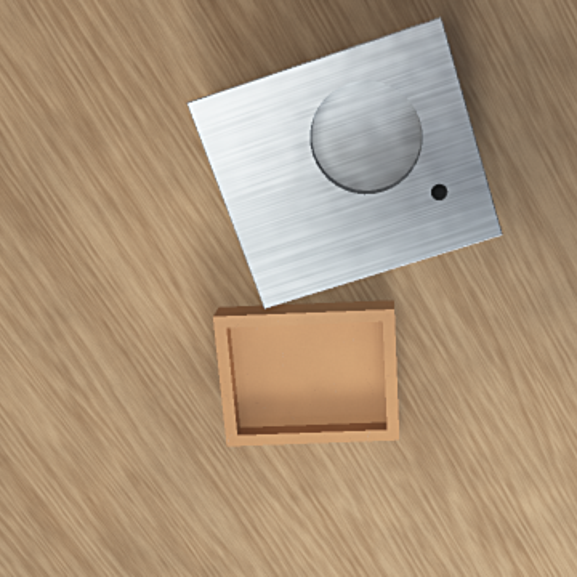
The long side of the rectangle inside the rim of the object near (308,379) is 2.7 inches.
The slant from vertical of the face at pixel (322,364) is 90 deg.
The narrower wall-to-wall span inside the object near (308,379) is 2.1 inches.
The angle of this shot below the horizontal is 72 deg.
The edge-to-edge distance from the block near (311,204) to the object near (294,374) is 0.5 inches.
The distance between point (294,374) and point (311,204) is 3.8 inches.
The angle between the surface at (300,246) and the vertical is 90 deg.
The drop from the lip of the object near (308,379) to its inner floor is 0.3 inches.
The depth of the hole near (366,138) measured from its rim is 0.3 inches.
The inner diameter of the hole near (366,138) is 1.6 inches.
